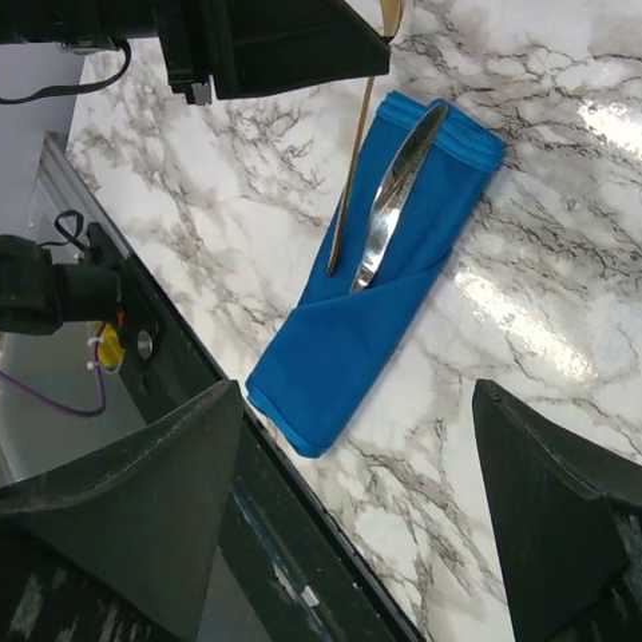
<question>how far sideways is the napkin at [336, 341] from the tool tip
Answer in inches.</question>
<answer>left: 0.8 in</answer>
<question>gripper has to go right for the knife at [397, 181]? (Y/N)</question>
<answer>Y</answer>
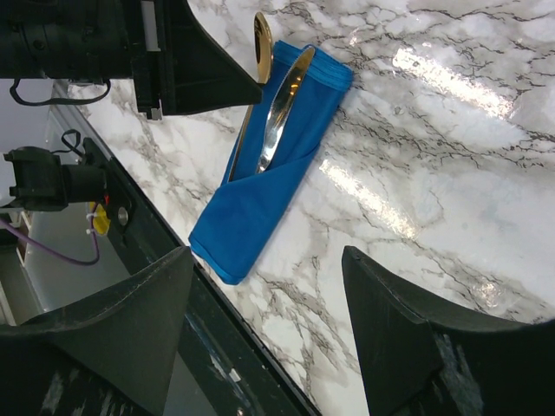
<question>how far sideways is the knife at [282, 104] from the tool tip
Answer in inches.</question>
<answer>right: 0.4 in</answer>
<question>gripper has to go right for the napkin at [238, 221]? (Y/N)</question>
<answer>N</answer>
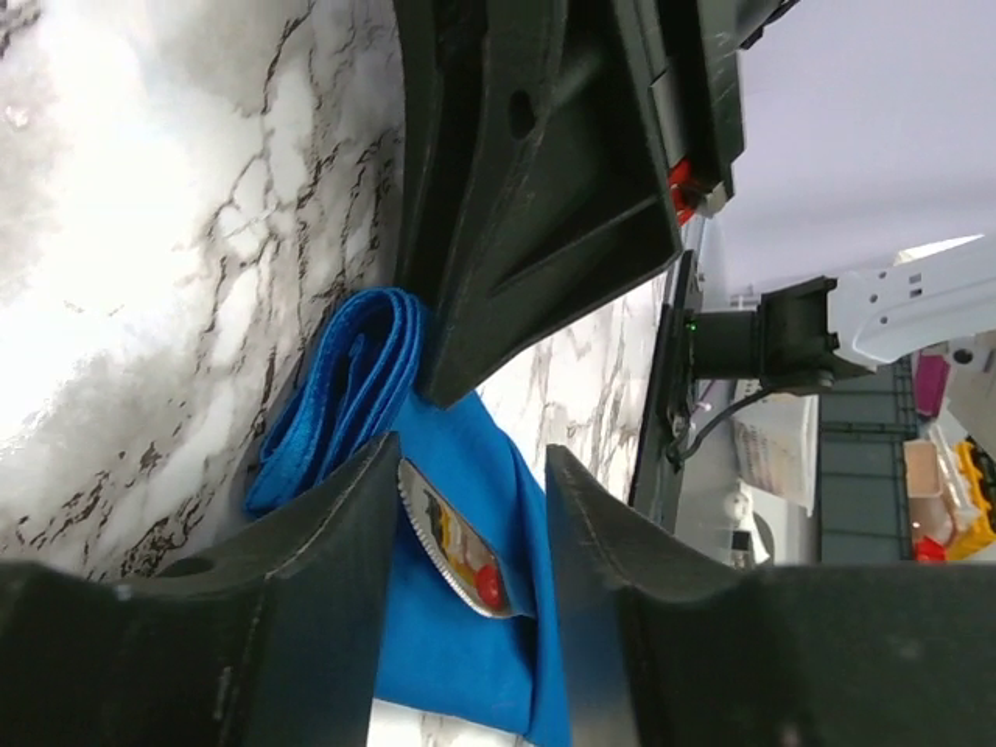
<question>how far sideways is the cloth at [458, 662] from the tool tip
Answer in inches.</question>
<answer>left: 0.3 in</answer>
